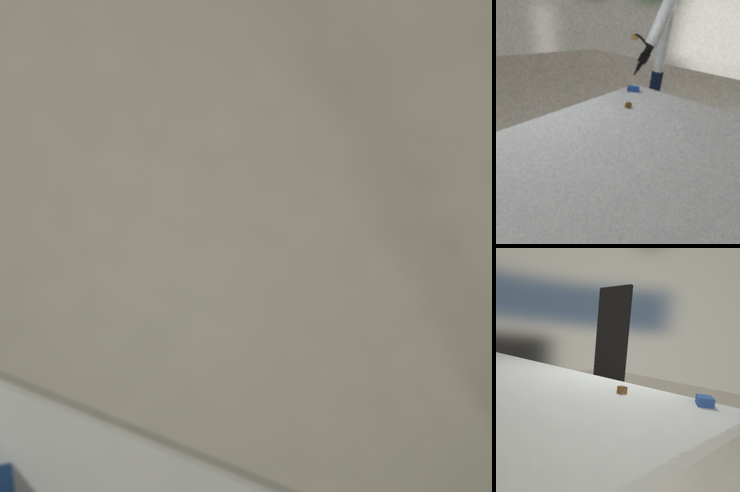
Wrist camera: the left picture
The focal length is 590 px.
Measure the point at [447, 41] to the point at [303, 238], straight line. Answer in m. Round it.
0.41 meters
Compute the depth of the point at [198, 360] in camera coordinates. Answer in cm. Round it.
88 centimeters
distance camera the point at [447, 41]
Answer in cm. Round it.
98 centimeters
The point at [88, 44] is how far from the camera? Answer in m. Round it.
1.05 meters
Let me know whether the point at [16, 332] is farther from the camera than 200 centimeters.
no
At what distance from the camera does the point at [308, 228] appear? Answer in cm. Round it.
92 centimeters
